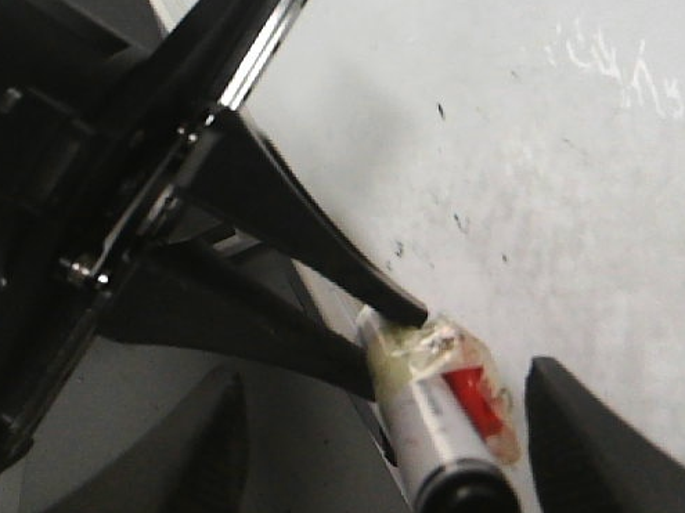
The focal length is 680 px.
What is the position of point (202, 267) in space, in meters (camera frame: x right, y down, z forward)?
(-0.035, 0.003, 0.171)

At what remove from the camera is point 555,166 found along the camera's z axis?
8.51 inches

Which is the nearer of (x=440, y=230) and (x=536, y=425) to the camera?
(x=536, y=425)

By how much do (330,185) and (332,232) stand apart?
0.139 meters

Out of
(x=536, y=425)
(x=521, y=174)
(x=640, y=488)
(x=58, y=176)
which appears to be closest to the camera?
(x=640, y=488)

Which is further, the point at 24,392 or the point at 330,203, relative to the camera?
the point at 330,203

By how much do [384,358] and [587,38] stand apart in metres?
0.125

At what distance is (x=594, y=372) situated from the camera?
0.204m

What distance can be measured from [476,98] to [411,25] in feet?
0.162

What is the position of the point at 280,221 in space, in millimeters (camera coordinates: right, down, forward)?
(-15, -8, 162)

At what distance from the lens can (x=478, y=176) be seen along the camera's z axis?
0.785ft

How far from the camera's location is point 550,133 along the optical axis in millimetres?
218

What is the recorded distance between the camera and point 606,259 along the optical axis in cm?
20.2

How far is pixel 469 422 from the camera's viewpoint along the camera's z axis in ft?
0.441

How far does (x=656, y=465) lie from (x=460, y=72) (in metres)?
0.194

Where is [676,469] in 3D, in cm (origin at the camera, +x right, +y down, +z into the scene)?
(3.8, 2.4, 7.7)

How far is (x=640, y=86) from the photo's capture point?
7.69 inches

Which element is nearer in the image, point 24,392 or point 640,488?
point 640,488

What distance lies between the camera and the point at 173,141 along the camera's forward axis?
159 mm

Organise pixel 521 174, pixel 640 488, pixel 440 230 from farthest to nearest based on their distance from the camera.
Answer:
1. pixel 440 230
2. pixel 521 174
3. pixel 640 488

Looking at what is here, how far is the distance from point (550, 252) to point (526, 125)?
0.044m

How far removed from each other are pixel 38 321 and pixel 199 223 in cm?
4.5

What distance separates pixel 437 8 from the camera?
25.8cm
